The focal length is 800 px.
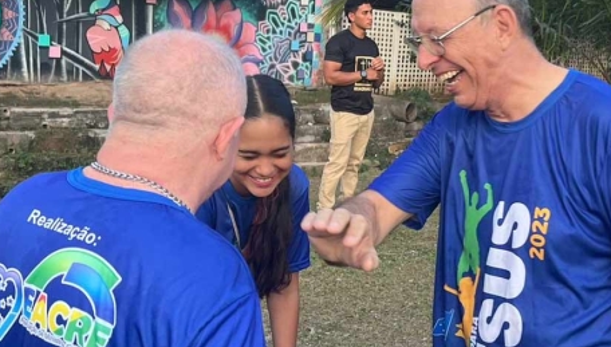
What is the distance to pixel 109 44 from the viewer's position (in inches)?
574

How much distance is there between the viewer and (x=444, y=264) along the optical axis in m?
2.16

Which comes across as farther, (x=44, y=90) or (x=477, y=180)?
(x=44, y=90)

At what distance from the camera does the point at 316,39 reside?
16292 mm

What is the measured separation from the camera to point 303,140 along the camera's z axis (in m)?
11.5

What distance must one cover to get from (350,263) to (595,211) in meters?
0.61

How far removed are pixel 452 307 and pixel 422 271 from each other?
13.0ft

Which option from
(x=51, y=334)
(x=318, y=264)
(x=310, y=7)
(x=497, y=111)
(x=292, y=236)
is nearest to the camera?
(x=51, y=334)

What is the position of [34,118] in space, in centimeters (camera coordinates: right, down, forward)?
(-376, -76, 1123)

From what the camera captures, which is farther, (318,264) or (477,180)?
(318,264)

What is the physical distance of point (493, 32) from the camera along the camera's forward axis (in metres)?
2.04

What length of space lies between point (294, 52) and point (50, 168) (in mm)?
7323

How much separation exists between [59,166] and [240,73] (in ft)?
28.6

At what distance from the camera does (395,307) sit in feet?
17.5

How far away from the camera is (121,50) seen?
1475cm

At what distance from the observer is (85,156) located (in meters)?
10.2

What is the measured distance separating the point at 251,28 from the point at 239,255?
48.0 feet

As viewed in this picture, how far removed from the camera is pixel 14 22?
13665 mm

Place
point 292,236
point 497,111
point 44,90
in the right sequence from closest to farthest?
1. point 497,111
2. point 292,236
3. point 44,90

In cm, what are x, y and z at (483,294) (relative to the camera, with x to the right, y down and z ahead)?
(45, 31, 202)

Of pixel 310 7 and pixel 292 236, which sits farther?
pixel 310 7

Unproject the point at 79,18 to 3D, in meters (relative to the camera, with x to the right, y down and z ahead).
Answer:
(-3.98, -2.74, 14.22)

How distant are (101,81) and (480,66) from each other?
43.8 ft
